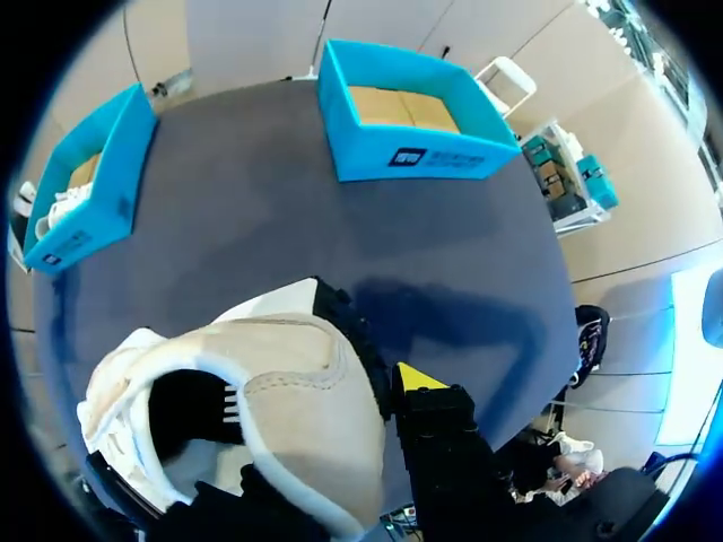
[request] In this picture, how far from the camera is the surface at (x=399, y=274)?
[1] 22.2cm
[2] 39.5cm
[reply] 2
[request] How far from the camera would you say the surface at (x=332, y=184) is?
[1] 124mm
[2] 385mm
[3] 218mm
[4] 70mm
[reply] 2
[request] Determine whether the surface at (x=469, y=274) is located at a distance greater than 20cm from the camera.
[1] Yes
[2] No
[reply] 1
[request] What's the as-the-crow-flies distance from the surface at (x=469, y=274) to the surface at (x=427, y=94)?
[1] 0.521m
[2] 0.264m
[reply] 1
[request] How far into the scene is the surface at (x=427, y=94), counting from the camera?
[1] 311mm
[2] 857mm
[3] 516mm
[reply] 3
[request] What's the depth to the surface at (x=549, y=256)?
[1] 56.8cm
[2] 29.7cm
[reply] 1
